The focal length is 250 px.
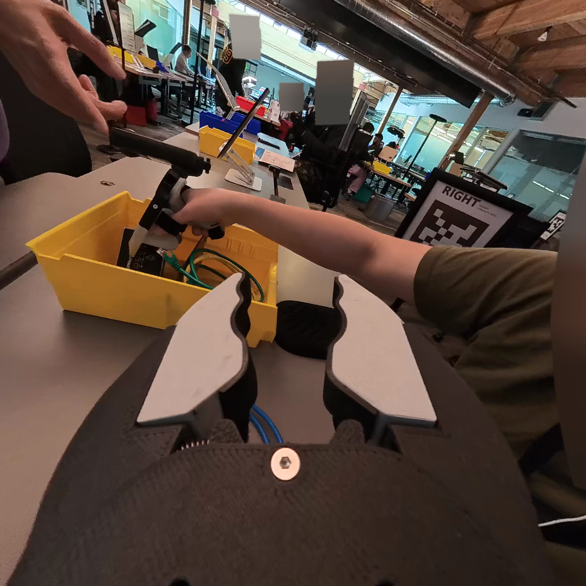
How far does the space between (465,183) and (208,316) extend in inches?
30.95

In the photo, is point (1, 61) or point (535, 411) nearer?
point (535, 411)

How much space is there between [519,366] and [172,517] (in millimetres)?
398

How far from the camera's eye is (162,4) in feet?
14.57

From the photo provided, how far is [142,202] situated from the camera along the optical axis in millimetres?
433

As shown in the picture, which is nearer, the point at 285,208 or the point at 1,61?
the point at 285,208

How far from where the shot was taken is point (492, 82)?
4886 mm

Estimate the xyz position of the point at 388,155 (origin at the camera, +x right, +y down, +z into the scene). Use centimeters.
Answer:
(186.0, -269.6, 481.1)

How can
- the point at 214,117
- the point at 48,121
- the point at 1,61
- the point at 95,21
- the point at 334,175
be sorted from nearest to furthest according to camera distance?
the point at 1,61
the point at 48,121
the point at 214,117
the point at 334,175
the point at 95,21

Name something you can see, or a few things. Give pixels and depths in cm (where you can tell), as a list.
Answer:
- blue cord [273,425]
- black switch [142,261]: 39.6 cm
- yellow bin [126,294]: 30.7 cm
- tablet stand [241,171]: 110.7 cm

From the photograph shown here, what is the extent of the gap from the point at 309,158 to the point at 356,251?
193.8 cm

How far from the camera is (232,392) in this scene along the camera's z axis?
0.07 m

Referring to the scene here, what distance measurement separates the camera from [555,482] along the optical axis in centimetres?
25.6

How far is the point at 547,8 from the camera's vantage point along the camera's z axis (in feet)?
11.14

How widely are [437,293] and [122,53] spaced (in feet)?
12.26

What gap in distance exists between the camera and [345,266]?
42.2 centimetres

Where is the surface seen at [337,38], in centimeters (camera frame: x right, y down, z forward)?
(88.3, -505.4, 489.1)

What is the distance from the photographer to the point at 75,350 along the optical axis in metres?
0.29
